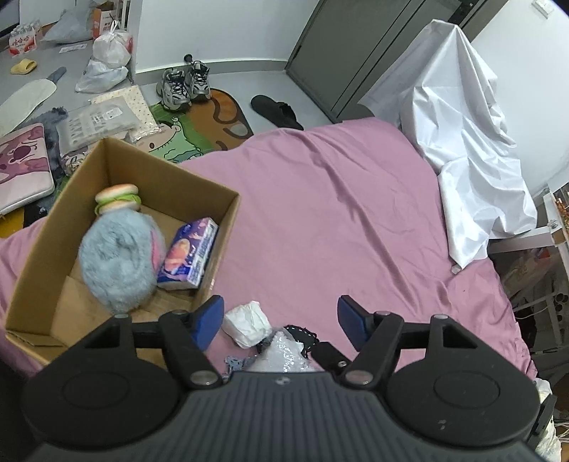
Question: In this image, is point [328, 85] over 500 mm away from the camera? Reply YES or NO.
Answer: YES.

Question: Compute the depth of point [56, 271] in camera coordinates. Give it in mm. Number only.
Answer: 175

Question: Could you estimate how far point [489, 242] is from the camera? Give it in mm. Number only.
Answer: 604

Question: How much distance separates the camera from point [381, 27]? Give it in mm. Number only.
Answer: 809

